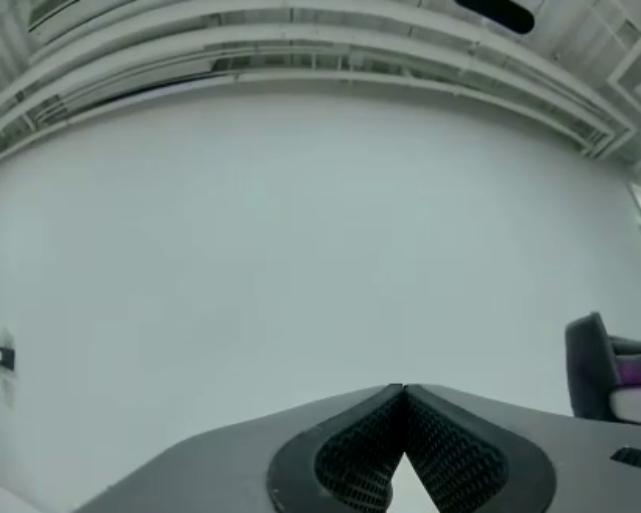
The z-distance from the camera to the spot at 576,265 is 28.5 inches.
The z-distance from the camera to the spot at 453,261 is 30.5 inches.
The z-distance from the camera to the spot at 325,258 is 31.7 inches.
